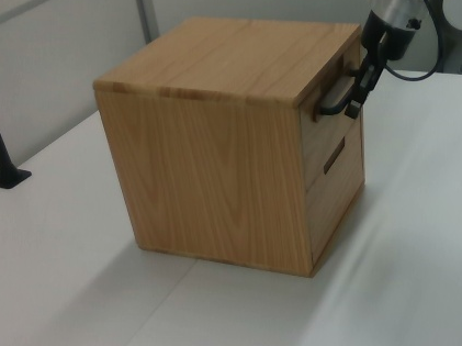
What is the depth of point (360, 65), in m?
1.048
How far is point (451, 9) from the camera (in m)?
0.841
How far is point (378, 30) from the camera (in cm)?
98.8
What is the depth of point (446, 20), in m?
0.855
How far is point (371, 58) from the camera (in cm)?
101.6
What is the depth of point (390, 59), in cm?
101.6
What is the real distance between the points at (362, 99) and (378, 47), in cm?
9.0
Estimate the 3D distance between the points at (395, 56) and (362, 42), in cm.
5.5
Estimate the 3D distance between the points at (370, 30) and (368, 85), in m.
0.080
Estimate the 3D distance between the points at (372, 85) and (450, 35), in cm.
20.1
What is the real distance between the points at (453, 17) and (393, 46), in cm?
16.4
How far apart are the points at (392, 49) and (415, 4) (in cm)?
7.8
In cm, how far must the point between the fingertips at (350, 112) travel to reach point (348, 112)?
0.8
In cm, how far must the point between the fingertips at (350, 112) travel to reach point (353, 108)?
2.3
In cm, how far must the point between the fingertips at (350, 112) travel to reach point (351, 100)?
3.3
